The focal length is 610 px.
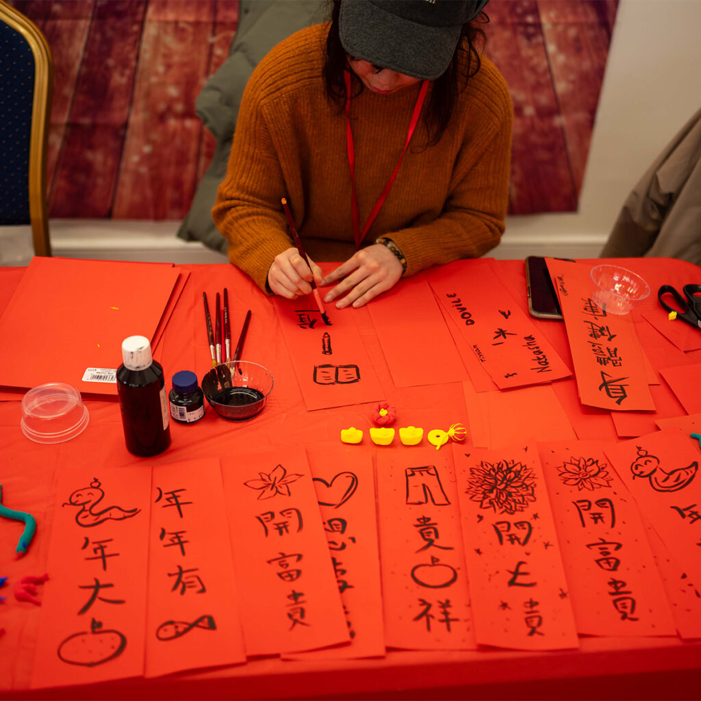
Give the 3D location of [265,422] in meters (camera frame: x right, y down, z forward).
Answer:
(-0.13, 0.11, 0.93)

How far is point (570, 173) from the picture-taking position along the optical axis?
7.30 ft

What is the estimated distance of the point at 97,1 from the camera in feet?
6.17

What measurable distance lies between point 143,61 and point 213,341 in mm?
1367

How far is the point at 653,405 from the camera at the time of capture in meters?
0.99

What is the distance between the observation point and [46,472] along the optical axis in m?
0.82

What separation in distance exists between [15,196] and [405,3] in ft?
3.60

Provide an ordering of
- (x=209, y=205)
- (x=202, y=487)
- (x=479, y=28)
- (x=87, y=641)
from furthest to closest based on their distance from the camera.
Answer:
(x=209, y=205) > (x=479, y=28) > (x=202, y=487) > (x=87, y=641)

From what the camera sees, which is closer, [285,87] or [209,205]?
[285,87]

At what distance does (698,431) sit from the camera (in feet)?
3.14

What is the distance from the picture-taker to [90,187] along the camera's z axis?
2.04 m

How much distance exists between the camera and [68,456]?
84 centimetres

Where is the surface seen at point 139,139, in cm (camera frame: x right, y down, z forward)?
(-70, -70, 202)

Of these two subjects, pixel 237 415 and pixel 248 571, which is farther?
pixel 237 415

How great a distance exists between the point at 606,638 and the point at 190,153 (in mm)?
1882

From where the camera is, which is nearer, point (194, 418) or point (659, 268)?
point (194, 418)

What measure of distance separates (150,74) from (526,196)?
136 centimetres

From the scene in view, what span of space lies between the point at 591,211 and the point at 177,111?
1555mm

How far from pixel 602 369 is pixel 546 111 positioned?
1408mm

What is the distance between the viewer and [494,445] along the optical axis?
35.7 inches

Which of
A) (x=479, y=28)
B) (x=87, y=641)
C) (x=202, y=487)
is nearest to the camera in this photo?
(x=87, y=641)

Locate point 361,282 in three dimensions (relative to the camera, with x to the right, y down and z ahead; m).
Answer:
(0.02, -0.13, 1.18)

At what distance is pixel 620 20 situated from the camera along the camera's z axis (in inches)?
80.3
